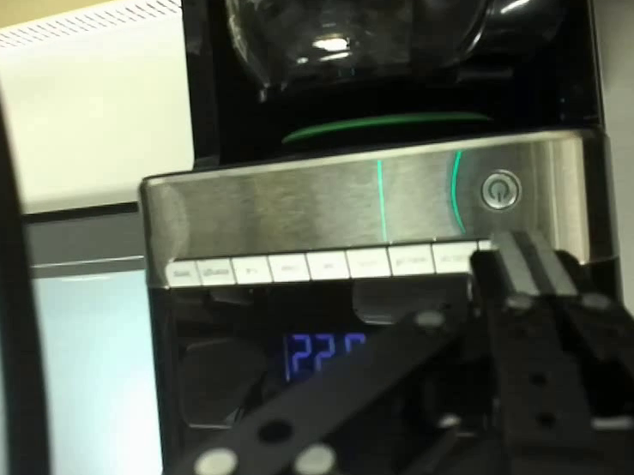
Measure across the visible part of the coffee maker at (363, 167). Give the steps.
True span: about 18.8 cm
Opposite edges: (141, 186), (606, 147)
Span in the image = sqrt((606 - 141)^2 + (186 - 147)^2) = 467 px
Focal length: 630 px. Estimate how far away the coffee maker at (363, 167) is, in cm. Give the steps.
Depth = focal length * true span / span in the image = 630 * 18.8 / 467 = 25.4 cm
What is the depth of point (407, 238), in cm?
22.1
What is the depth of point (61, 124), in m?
0.765
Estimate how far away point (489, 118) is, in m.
0.278
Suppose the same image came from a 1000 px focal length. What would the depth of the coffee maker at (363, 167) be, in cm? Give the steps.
Depth = focal length * true span / span in the image = 1000 * 18.8 / 467 = 40.3 cm
